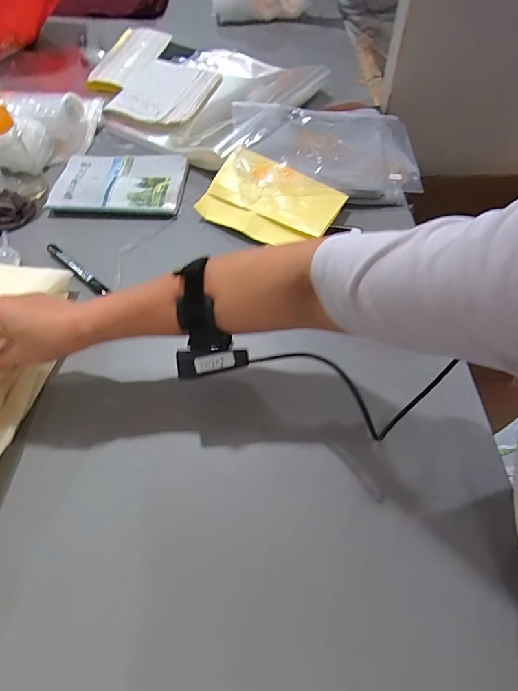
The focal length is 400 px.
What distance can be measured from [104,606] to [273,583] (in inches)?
6.19

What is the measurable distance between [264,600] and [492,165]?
1266 millimetres

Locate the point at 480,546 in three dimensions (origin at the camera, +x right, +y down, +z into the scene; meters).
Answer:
(0.208, 0.189, 0.374)

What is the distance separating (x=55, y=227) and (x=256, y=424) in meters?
0.441

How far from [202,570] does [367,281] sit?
1.043 ft

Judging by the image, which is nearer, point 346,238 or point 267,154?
point 346,238

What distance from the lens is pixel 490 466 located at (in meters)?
0.409

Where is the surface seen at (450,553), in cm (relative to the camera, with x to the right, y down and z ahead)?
(18.2, 19.8, 37.7)

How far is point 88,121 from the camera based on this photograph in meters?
0.722

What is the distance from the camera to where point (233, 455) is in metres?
0.433

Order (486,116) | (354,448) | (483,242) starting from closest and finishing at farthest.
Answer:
(483,242)
(354,448)
(486,116)

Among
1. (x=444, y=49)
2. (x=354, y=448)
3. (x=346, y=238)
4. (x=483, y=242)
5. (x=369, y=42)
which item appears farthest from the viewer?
(x=369, y=42)

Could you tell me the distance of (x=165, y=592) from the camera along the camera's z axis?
1.244ft

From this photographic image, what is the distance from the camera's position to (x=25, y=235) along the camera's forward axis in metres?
0.609

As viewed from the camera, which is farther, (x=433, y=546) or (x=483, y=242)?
(x=433, y=546)

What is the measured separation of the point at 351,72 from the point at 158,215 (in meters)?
0.526

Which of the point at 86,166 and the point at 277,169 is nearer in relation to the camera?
the point at 277,169

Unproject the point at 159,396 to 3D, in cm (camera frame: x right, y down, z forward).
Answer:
(-11.4, 5.8, 45.4)

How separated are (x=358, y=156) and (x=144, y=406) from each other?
0.509 metres

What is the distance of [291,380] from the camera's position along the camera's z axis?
0.457 metres

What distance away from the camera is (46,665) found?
32.9 centimetres

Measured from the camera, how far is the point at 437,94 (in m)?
0.741

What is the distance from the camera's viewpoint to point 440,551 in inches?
14.96
